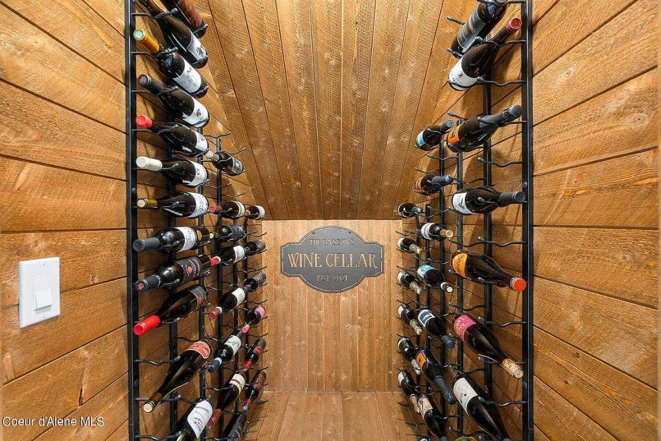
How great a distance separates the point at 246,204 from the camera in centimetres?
194

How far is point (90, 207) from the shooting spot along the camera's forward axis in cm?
73

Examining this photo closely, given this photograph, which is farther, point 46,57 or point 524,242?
point 524,242

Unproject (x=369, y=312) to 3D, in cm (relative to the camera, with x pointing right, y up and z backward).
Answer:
(32, -75, -223)

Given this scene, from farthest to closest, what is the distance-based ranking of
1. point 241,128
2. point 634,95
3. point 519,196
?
point 241,128
point 519,196
point 634,95

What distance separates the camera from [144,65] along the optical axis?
0.94 meters

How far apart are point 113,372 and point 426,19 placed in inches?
73.5

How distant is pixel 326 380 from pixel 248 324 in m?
0.92

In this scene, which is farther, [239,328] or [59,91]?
[239,328]

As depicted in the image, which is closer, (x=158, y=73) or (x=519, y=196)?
(x=519, y=196)

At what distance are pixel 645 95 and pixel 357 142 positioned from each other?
51.6 inches

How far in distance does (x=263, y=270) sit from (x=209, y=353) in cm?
114

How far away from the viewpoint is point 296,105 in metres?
1.59

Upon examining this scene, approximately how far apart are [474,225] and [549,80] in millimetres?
580

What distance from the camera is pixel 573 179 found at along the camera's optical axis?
72cm

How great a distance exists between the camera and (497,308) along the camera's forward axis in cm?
103

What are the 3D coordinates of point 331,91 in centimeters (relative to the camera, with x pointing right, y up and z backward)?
(0, 73, -154)

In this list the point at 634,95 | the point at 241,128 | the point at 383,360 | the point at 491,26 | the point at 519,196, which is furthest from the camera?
the point at 383,360

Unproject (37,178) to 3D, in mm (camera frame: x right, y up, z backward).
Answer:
(-648, 93, -602)

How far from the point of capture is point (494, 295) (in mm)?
1041

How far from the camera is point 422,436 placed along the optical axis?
1.56 metres

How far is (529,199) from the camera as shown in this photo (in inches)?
34.1

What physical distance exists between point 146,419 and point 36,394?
452mm
